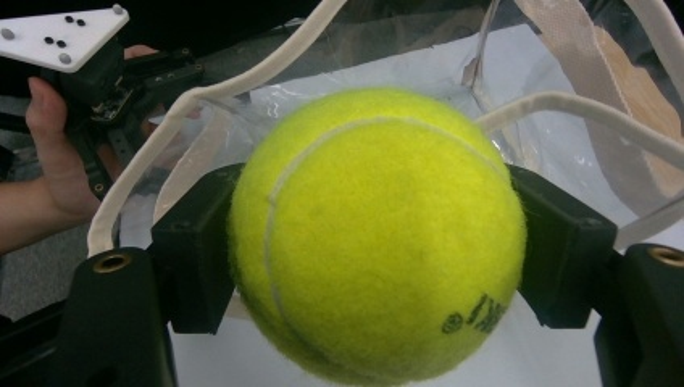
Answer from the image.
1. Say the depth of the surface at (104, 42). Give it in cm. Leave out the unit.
22.8
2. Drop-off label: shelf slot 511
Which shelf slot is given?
Slot 511
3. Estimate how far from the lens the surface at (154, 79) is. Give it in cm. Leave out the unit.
27.8
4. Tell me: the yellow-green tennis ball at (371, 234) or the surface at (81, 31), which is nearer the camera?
yellow-green tennis ball at (371, 234)
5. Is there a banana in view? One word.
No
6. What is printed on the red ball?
The ball is yellow-green, with dark lettering.
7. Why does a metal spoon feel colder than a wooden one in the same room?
Metal conducts heat away from your hand faster than wood does.
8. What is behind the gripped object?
A clear plastic bag with pale straps.
